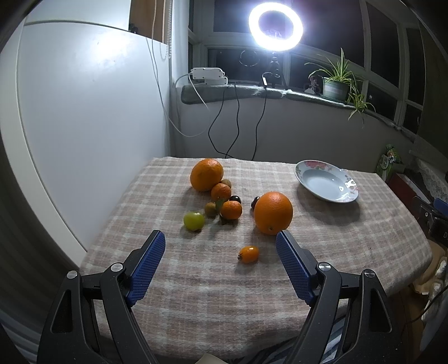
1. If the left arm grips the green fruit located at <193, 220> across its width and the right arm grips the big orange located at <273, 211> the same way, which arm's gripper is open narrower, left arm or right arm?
left arm
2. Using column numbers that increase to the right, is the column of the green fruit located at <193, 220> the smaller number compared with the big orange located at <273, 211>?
yes
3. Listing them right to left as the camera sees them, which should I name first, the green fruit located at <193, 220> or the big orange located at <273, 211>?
the big orange
